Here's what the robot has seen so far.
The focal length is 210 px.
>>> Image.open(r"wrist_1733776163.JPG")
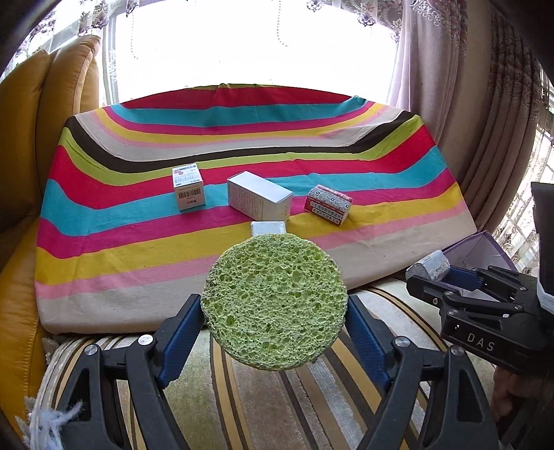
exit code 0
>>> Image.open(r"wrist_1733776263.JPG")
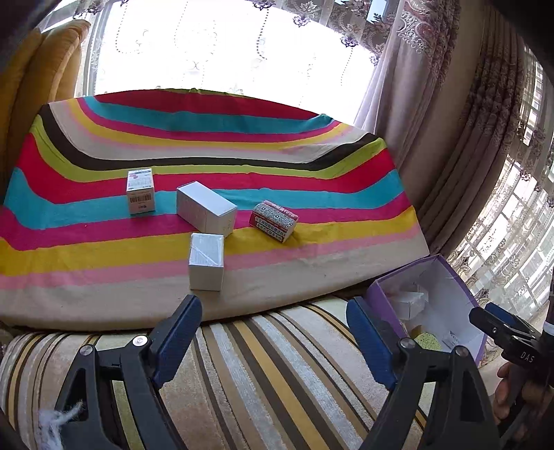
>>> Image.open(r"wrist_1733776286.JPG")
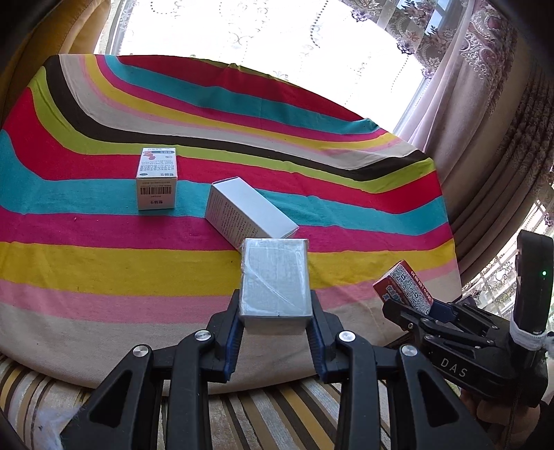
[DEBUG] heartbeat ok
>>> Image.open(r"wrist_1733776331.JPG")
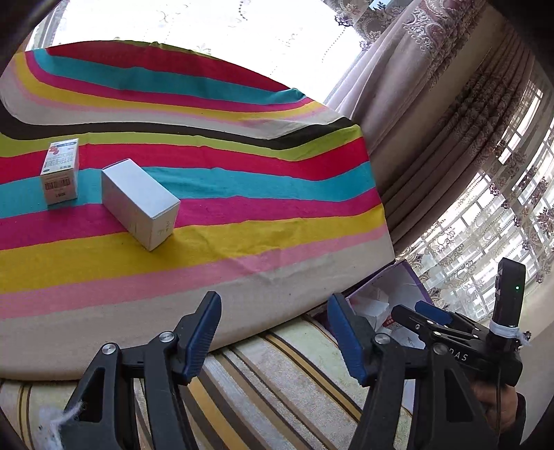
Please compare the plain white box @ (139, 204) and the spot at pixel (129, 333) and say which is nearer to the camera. spot at pixel (129, 333)
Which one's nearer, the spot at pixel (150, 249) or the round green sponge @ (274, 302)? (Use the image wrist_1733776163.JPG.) round green sponge @ (274, 302)
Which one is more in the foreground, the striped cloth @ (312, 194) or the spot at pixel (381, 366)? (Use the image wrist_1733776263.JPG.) spot at pixel (381, 366)
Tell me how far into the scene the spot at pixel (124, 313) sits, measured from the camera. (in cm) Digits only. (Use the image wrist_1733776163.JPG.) 16
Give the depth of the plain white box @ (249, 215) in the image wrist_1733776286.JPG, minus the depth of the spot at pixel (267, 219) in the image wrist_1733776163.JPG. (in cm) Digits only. -8
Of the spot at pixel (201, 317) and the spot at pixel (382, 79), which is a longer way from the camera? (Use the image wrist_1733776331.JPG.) spot at pixel (382, 79)
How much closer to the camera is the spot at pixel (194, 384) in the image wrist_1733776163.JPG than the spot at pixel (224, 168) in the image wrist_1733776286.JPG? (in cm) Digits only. 17
